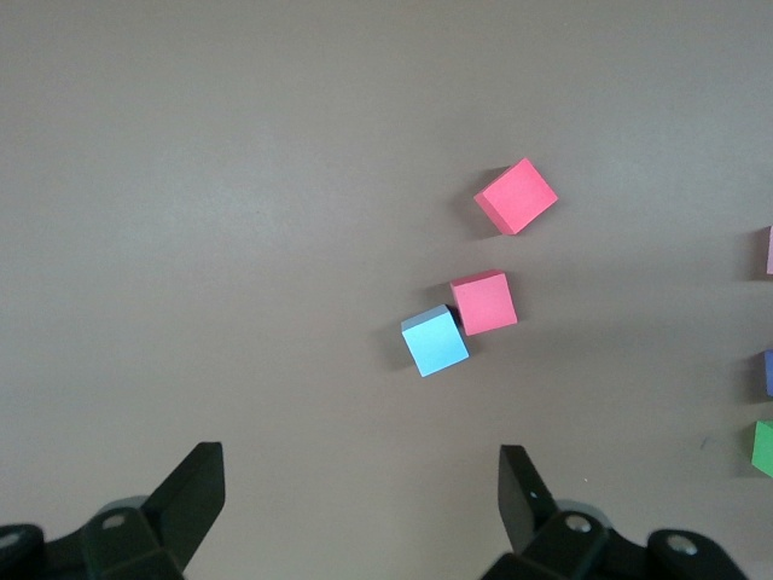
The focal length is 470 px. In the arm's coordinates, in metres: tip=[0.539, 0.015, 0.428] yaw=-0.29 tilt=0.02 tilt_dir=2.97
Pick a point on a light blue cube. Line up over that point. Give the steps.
Light blue cube: pixel (430, 332)
Spot straight below the gripper: (388, 313)
Error right in the image ≈ 0.049 m
Error up in the image ≈ -0.015 m
Image right, in the arm's axes = (cos(yaw), sin(yaw)) = (cos(-0.29), sin(-0.29)) = (0.958, -0.286)
Image up, in the arm's axes = (-sin(yaw), cos(yaw)) = (0.286, 0.958)
Move = error right × image right + error up × image up = 0.049 × (0.958, -0.286) + (-0.015) × (0.286, 0.958) = (0.043, -0.028) m
Goal = tip + move = (0.539, 0.015) + (0.043, -0.028) = (0.582, -0.013) m
Length of the move = √(0.043² + (-0.028)²) = 0.051 m
Lined up already (within 0.02 m)? 0.051 ≥ 0.02, so no
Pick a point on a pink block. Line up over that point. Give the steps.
Pink block: pixel (519, 193)
Spot straight below the gripper: (388, 313)
Error right in the image ≈ 0.151 m
Error up in the image ≈ 0.139 m
Image right, in the arm's axes = (cos(yaw), sin(yaw)) = (cos(-0.29), sin(-0.29)) = (0.958, -0.286)
Image up, in the arm's axes = (-sin(yaw), cos(yaw)) = (0.286, 0.958)
Move = error right × image right + error up × image up = 0.151 × (0.958, -0.286) + 0.139 × (0.286, 0.958) = (0.184, 0.090) m
Goal = tip + move = (0.539, 0.015) + (0.184, 0.090) = (0.723, 0.105) m
Length of the move = √(0.184² + 0.090²) = 0.205 m
Lined up already (within 0.02 m)? 0.205 ≥ 0.02, so no
